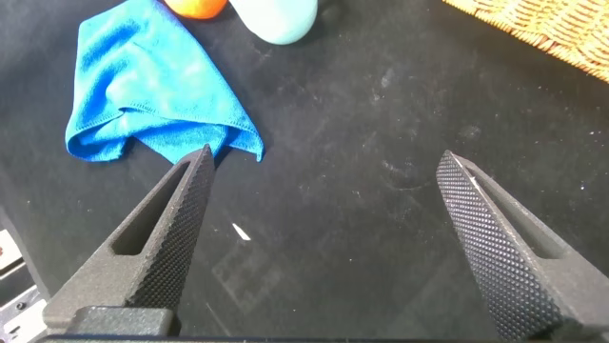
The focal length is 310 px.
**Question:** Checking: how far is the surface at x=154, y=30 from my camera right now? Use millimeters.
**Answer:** 310

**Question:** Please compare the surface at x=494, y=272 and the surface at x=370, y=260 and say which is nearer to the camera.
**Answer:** surface at x=494, y=272

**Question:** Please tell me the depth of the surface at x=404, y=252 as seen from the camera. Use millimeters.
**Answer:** 231

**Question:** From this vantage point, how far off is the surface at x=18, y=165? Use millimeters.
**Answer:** 359

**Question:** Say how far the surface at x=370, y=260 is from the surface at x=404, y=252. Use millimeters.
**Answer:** 26

